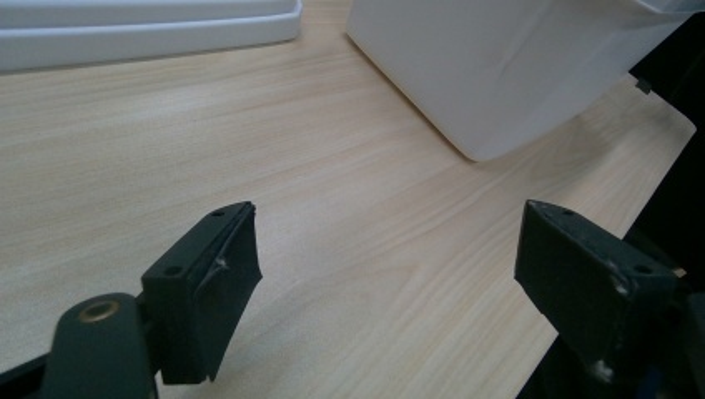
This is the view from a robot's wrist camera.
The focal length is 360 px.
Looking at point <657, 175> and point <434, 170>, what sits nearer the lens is point <434, 170>.
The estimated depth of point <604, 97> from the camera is 17 inches.
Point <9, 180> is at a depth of 6 inches.
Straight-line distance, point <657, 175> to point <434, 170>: 11 inches.
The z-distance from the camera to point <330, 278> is 6 inches.
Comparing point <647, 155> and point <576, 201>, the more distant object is point <647, 155>.
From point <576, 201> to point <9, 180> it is 13 inches.
